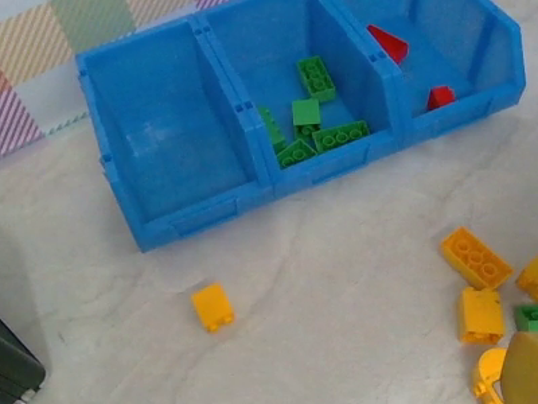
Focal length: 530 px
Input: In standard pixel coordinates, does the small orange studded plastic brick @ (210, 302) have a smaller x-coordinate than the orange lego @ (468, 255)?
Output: yes
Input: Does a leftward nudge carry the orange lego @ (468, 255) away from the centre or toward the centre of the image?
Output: toward the centre
